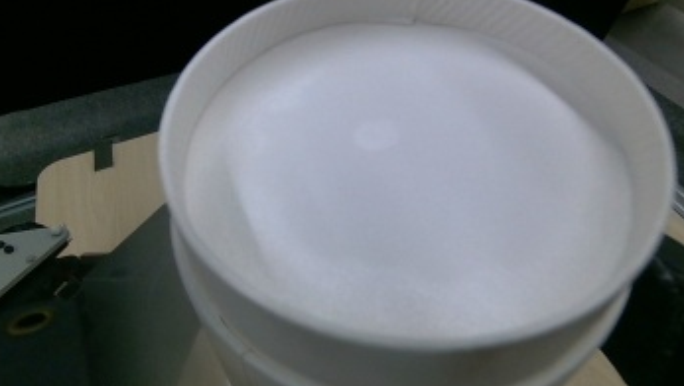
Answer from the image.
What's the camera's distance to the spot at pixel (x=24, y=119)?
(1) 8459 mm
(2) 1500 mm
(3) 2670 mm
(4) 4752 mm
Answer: 2
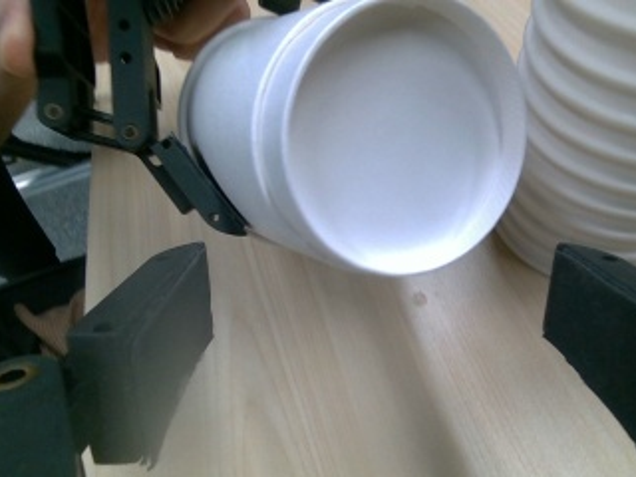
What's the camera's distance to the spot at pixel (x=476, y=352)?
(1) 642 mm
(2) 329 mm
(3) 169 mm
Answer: 3
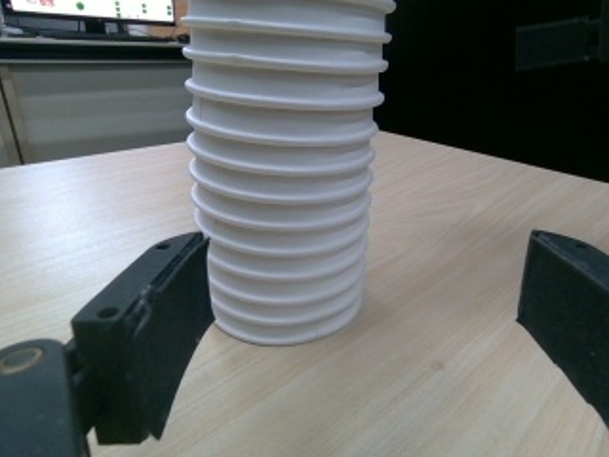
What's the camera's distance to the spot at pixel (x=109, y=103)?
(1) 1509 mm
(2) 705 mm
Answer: 1
